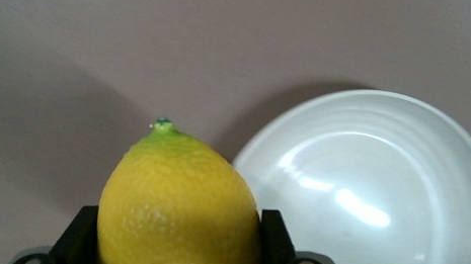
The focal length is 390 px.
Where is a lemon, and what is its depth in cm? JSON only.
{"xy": [178, 262], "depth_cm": 11.9}
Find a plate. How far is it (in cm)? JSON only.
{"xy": [379, 183], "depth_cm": 25.0}
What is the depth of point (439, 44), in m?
0.275
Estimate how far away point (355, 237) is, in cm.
25.7
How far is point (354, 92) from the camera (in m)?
0.237
